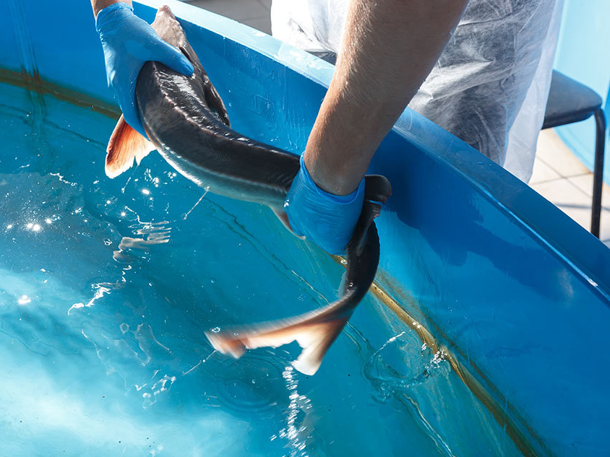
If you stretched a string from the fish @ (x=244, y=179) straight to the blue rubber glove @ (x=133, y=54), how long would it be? 0.278 m
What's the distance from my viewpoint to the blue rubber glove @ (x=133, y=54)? 1.189 m
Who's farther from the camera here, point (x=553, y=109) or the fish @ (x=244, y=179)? point (x=553, y=109)
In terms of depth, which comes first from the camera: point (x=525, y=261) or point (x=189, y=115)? point (x=525, y=261)
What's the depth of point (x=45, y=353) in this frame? 1.136 m
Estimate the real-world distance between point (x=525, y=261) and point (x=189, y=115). 0.448 m
